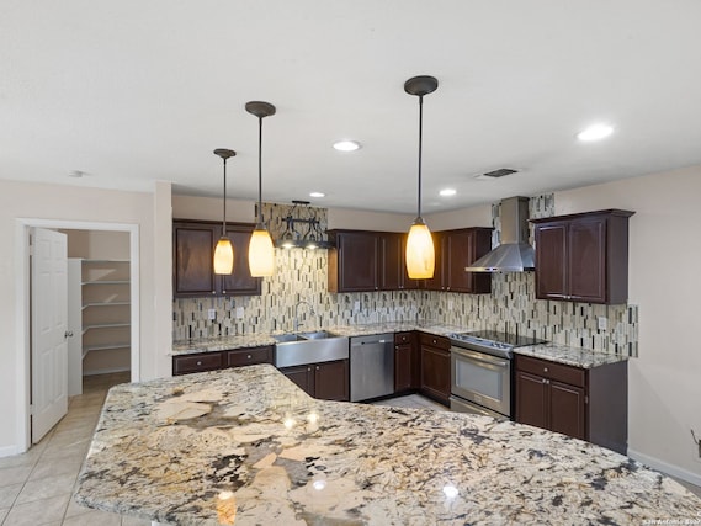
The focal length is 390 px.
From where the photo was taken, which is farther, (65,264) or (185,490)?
(65,264)

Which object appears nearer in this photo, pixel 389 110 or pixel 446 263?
pixel 389 110

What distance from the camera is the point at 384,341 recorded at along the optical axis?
4.72 m

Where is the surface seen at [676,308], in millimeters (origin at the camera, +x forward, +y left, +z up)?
(3023, -2585, -361)

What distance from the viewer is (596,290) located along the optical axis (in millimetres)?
3255

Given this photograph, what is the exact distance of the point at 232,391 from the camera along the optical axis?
2297 millimetres

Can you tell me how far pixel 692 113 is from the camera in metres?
1.91

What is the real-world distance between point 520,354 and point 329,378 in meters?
2.02

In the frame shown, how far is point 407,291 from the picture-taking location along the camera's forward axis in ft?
18.2

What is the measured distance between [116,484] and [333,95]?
171 centimetres

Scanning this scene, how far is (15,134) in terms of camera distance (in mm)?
2243

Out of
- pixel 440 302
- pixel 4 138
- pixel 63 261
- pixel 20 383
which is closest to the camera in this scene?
pixel 4 138

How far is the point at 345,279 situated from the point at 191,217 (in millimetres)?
1889

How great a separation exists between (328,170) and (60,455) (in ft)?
11.4

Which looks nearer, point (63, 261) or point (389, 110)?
point (389, 110)

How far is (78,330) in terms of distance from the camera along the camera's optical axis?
511 cm

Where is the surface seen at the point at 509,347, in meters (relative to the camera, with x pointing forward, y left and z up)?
(3.69, -1.53, -0.82)

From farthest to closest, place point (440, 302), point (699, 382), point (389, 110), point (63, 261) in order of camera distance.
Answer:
point (440, 302) > point (63, 261) > point (699, 382) > point (389, 110)

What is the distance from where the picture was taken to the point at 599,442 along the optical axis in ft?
10.3

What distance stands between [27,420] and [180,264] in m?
1.91

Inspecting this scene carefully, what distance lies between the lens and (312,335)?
4623mm

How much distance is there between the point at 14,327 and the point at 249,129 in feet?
9.98

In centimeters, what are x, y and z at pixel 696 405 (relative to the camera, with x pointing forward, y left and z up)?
(291, -264, -109)
